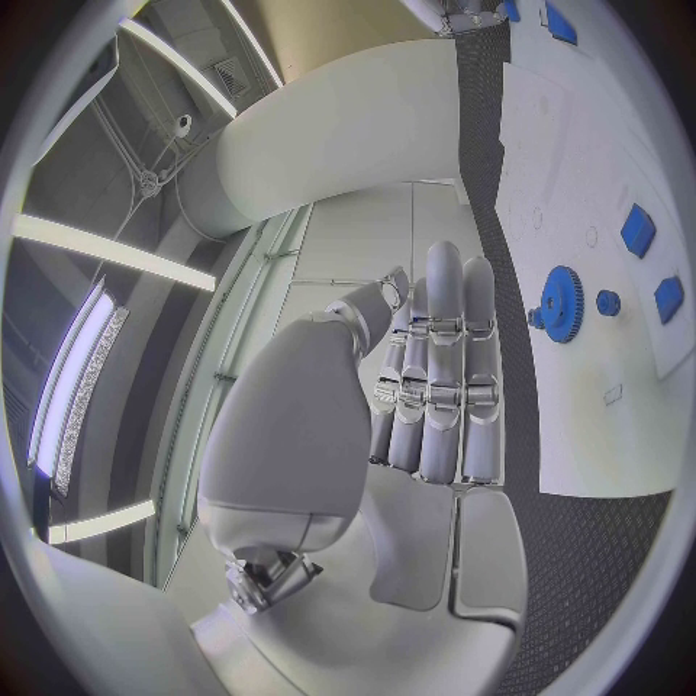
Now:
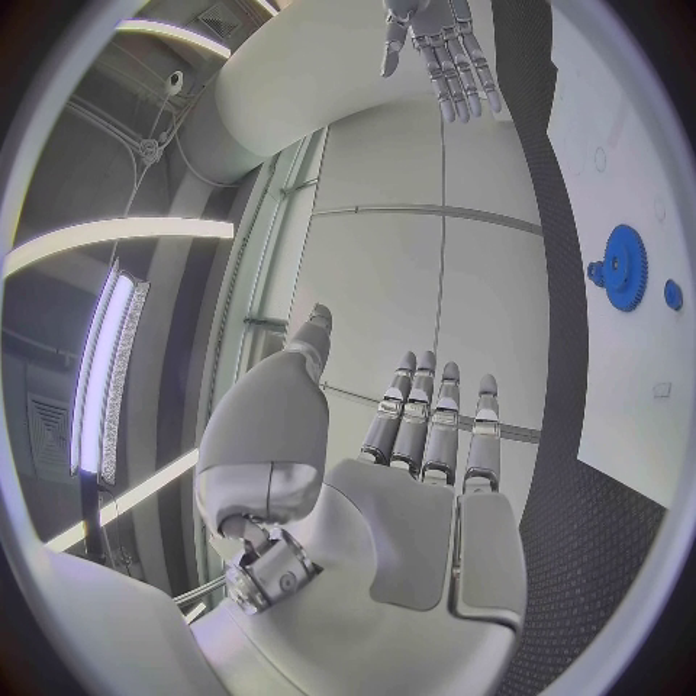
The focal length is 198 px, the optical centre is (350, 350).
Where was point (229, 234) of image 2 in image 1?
[210, 286]
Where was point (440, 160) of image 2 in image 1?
[410, 241]
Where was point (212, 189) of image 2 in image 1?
[200, 239]
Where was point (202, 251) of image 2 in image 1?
[180, 299]
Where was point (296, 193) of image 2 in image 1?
[279, 260]
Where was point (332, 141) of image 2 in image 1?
[316, 217]
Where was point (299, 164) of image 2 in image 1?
[284, 233]
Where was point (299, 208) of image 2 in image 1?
[280, 274]
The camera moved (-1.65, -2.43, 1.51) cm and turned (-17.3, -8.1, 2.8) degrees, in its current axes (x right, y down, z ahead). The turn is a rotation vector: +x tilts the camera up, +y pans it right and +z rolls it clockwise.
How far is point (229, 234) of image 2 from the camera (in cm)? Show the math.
Same point in image 1: (210, 286)
Lens distortion: too large to triangulate
Estimated depth: about 121.5 cm
